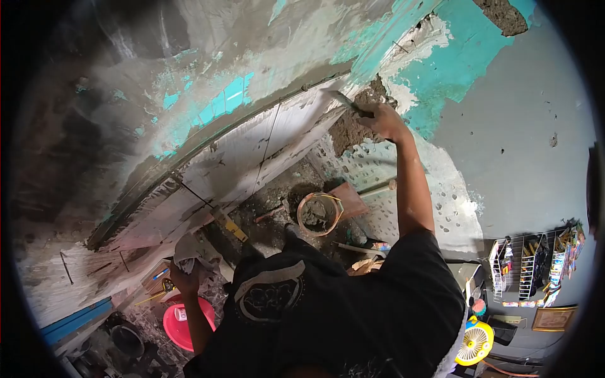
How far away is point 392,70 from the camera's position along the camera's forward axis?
56.2 cm

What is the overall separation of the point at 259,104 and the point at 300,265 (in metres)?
0.311

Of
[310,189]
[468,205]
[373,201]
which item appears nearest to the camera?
[468,205]

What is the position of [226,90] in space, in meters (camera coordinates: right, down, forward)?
(-0.109, -0.142, 0.231)

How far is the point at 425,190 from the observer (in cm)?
34.5

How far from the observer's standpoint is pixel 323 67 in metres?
0.363

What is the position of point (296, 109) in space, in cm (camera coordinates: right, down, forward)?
(-1.9, -20.9, 46.8)

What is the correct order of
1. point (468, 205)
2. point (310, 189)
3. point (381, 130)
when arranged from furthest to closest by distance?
point (310, 189) → point (468, 205) → point (381, 130)

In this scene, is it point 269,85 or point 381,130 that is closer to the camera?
point 269,85

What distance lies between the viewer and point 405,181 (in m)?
0.358

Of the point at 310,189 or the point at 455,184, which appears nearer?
the point at 455,184

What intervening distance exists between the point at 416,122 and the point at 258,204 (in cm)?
112.1

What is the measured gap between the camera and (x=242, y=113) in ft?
1.059

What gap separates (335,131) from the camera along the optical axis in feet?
3.541

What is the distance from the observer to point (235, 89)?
0.247 m

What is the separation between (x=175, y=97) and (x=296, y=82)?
0.259 metres

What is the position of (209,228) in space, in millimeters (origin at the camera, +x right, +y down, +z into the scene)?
(-631, 249, 1173)

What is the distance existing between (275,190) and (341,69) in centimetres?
109.1

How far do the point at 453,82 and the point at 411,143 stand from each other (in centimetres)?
37.3

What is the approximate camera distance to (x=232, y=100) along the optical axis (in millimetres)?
266

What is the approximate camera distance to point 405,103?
61.8 centimetres

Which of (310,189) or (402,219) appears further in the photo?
(310,189)

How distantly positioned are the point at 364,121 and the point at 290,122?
218 mm
